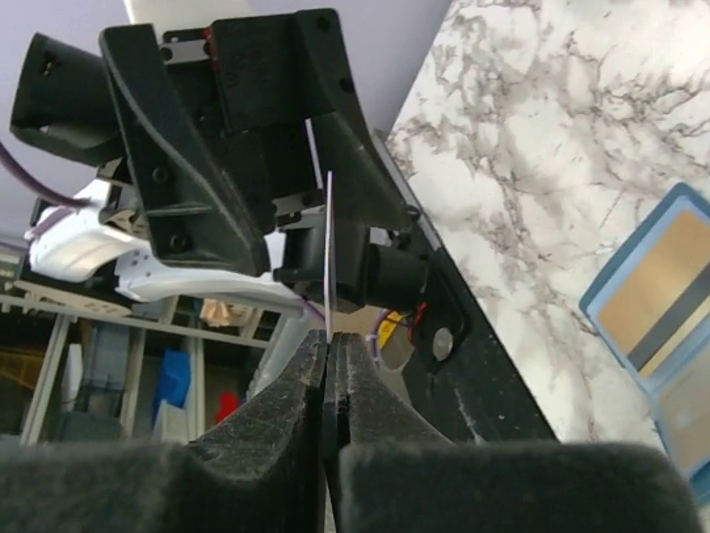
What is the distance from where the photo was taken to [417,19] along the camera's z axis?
2.312 feet

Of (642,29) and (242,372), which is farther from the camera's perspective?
(242,372)

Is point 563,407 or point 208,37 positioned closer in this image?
point 208,37

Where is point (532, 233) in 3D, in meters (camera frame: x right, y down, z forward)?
(0.141, -0.027, 0.452)

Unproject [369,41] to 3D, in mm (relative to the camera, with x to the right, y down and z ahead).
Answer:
(18, -283, 715)

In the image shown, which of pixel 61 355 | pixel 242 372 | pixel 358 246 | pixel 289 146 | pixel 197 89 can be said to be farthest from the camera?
pixel 242 372

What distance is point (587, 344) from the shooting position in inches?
14.84

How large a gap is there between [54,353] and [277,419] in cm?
271.2

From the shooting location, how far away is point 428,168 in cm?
63.2

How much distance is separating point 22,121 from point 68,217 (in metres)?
0.199

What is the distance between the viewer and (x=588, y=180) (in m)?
0.407

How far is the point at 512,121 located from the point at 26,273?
465 millimetres

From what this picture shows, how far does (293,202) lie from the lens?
11.45 inches

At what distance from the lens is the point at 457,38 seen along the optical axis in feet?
2.080

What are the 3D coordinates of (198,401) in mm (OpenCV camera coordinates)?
(-714, 615, 2607)

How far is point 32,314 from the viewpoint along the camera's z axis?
8.520 ft

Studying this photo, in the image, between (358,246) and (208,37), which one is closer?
(208,37)

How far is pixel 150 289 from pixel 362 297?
0.217m

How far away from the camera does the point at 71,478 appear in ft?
0.107

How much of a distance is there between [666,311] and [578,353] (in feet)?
0.260

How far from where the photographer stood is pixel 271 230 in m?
0.279

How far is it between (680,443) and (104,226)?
402 mm

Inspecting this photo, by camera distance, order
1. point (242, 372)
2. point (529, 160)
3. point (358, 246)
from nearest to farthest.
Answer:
point (529, 160) → point (358, 246) → point (242, 372)
